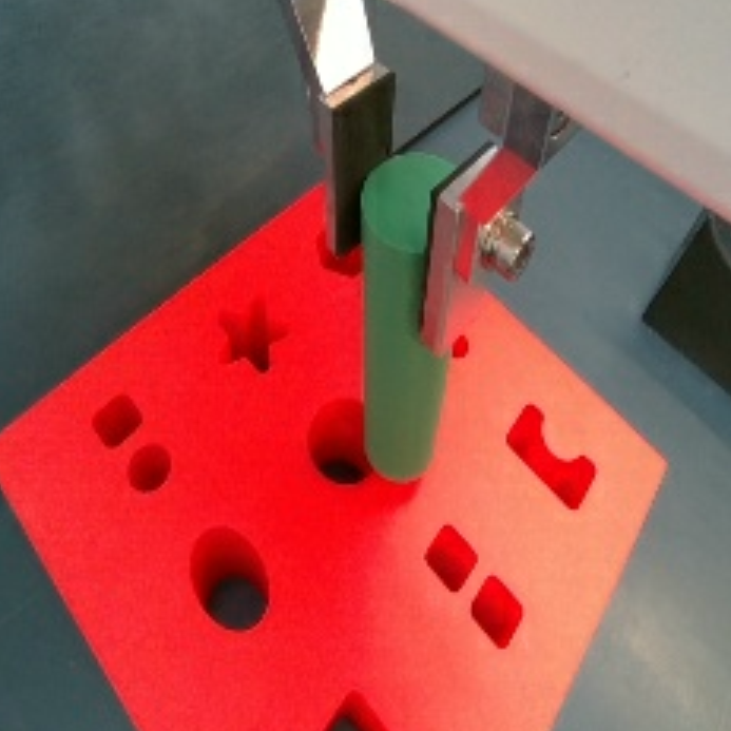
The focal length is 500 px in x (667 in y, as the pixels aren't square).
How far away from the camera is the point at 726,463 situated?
317mm

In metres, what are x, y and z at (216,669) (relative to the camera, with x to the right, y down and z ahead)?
(-0.056, 0.087, 0.186)

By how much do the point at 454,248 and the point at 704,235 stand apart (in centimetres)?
28.3

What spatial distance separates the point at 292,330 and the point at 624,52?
212 millimetres

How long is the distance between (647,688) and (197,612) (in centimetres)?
22.3

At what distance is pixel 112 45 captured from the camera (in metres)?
0.274

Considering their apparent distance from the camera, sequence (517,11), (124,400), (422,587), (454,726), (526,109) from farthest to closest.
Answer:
(124,400) > (422,587) > (454,726) > (526,109) > (517,11)

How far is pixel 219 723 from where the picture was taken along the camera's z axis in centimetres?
17.8

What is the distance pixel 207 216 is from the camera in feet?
1.032

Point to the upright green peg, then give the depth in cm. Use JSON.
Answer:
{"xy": [400, 330], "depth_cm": 15.2}

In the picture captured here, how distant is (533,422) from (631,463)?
5.0 centimetres

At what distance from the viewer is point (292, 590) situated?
202mm

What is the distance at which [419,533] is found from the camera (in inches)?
8.62

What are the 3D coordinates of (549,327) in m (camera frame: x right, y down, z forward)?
(0.130, -0.020, 0.351)

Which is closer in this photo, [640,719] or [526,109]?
[526,109]

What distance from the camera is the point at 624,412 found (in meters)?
0.326

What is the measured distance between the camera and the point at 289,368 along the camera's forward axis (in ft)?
0.819

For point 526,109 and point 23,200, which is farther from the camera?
point 23,200
